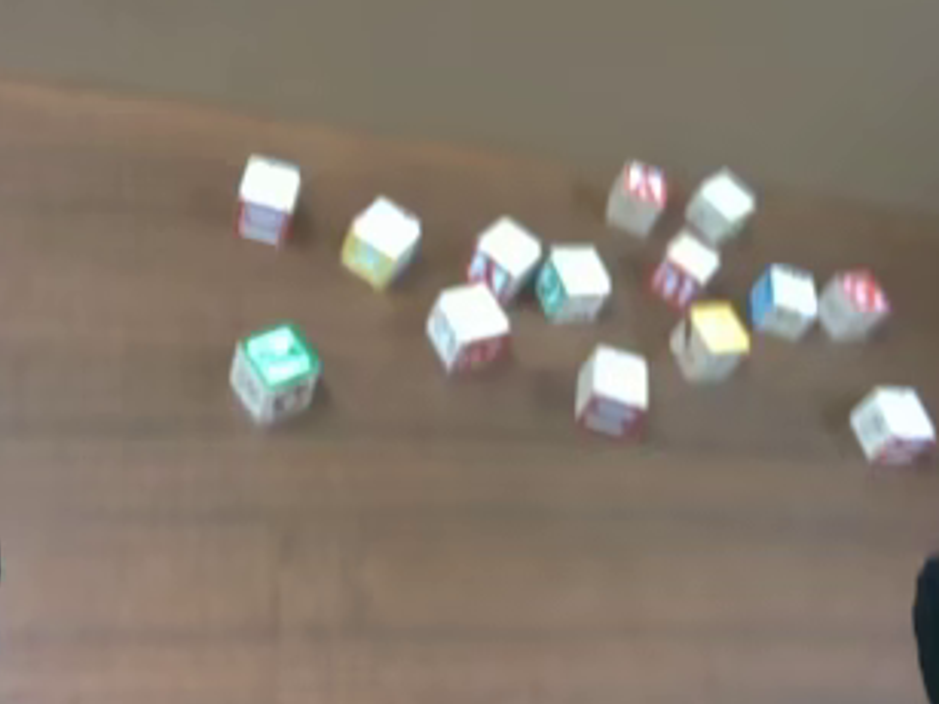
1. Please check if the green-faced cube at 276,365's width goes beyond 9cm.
Nope
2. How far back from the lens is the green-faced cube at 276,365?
46.5cm
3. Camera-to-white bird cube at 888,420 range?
57.1cm
